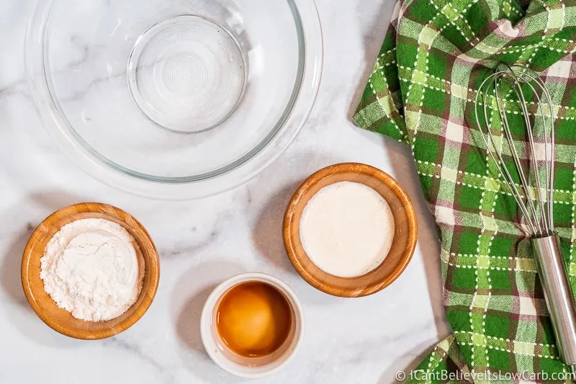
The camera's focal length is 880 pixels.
Estimate the distance from the camera to the whisk wire loop at (495, 148).
A. 108 centimetres
B. 61 centimetres
B

narrower than 10 centimetres, the white powder in wooden bowl at (92, 269)?
A. No
B. Yes
B

What size is the whisk wire loop at (495, 148) along its longest edge?
A. 12 centimetres
B. 7 centimetres
C. 4 centimetres
D. 2 centimetres
A

What's the minimum gripper opening that fits around the small wooden bowl at (65, 316)?
A. 9 centimetres
B. 18 centimetres
C. 75 centimetres
D. 37 centimetres
A

Depth reading at the small wooden bowl at (65, 316)?
A. 297 centimetres
B. 57 centimetres
C. 99 centimetres
D. 172 centimetres
B

